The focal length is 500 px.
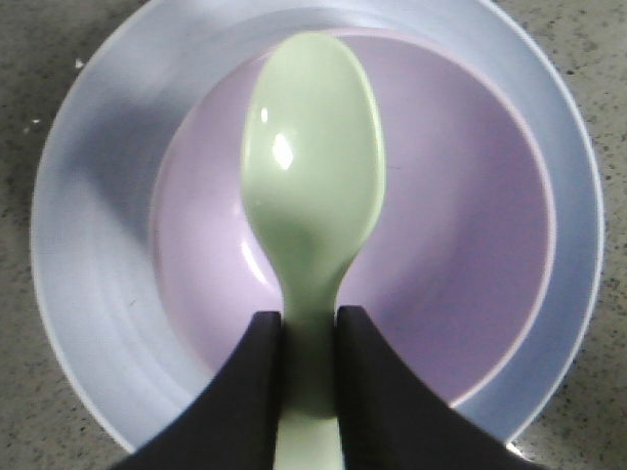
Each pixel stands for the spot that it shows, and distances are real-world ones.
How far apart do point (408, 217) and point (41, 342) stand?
17.0cm

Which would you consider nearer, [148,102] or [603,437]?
[148,102]

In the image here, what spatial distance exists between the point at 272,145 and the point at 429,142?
0.341ft

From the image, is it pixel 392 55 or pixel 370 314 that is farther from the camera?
pixel 370 314

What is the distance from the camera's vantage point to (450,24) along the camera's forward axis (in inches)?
8.48

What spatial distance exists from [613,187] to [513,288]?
96mm

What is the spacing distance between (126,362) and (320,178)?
0.131 m

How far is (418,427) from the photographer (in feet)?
0.238

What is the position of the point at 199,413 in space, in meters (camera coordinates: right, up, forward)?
(-0.017, -0.026, 0.077)

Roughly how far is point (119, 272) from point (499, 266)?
15.1 centimetres

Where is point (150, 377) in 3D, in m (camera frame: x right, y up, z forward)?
(-0.066, -0.058, 0.209)

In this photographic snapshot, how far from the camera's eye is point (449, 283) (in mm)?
210

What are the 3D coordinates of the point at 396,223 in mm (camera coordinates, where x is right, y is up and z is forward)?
(37, 5, 223)

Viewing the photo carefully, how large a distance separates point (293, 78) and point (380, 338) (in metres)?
0.065

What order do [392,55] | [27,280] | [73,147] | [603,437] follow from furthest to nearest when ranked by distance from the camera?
[603,437]
[27,280]
[73,147]
[392,55]

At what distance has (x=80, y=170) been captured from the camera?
0.661ft

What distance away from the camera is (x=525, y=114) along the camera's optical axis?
222 mm

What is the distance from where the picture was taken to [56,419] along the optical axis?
0.743ft

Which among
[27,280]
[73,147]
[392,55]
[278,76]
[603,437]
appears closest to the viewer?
[278,76]

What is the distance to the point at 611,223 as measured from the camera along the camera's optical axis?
242 mm

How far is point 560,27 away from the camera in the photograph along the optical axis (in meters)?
0.236

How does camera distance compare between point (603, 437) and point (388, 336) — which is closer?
point (388, 336)

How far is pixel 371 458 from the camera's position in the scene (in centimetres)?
7.4
